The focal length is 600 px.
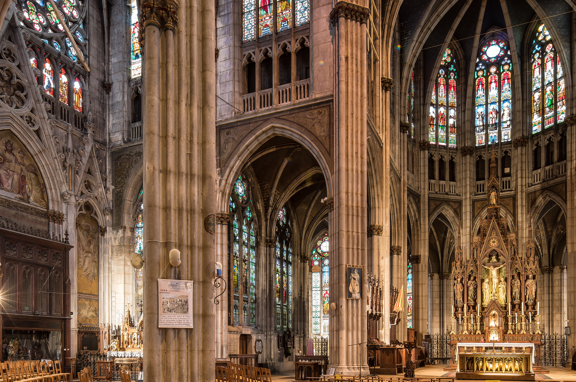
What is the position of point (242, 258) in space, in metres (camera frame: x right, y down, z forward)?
(-2.09, 3.12, 27.56)

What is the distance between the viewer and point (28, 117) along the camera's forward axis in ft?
70.3

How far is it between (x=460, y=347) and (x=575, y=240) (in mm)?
8580

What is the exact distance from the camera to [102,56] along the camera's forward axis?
86.9ft

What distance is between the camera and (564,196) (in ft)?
97.7

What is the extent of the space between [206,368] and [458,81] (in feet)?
96.9

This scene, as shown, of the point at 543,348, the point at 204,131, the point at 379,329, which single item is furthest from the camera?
the point at 543,348

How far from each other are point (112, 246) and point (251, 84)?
29.4ft

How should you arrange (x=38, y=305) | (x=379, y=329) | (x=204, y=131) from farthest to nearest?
(x=379, y=329) → (x=38, y=305) → (x=204, y=131)

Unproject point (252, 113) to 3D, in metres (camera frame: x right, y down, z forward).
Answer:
(-1.37, -3.05, 23.47)

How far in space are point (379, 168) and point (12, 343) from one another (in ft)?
50.5

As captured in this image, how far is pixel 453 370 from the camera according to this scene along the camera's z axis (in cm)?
2373

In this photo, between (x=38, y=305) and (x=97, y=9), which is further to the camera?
(x=97, y=9)

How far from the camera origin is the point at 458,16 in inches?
1267

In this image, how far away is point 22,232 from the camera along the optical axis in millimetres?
20172

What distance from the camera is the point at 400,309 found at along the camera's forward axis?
25.3m

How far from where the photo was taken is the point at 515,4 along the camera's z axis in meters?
32.5

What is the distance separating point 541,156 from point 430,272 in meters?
10.5

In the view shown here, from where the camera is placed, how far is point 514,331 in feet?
76.6

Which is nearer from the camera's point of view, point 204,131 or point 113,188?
point 204,131

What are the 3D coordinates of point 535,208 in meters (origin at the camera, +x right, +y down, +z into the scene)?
(13.03, 0.91, 31.55)

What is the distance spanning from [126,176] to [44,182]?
433 cm

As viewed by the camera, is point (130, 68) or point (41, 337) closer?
point (41, 337)
